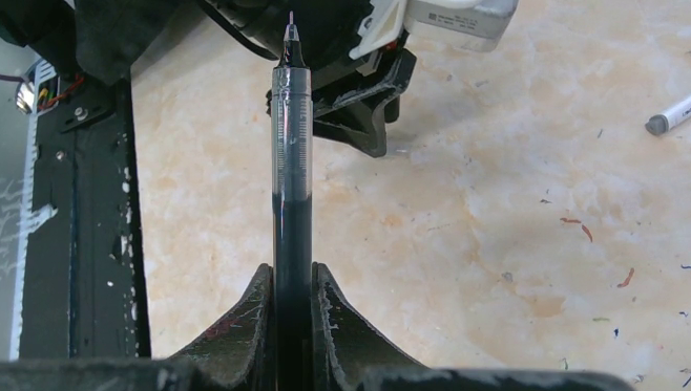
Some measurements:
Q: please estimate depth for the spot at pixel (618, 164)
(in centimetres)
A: Looks like 30.9 centimetres.
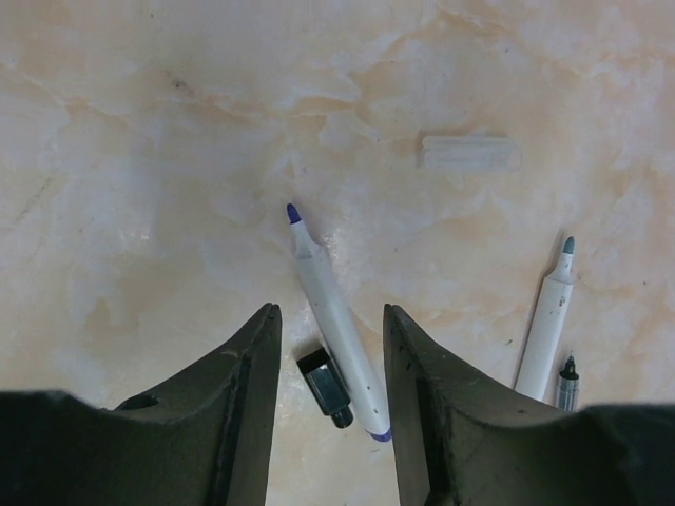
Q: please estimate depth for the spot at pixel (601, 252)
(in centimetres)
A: Looks like 22.1 centimetres.
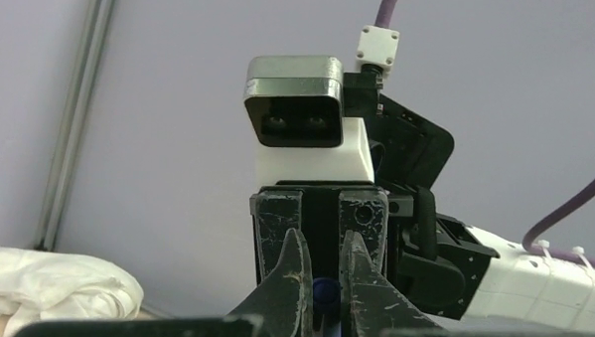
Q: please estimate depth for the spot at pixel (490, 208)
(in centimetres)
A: Looks like 65.3 centimetres.
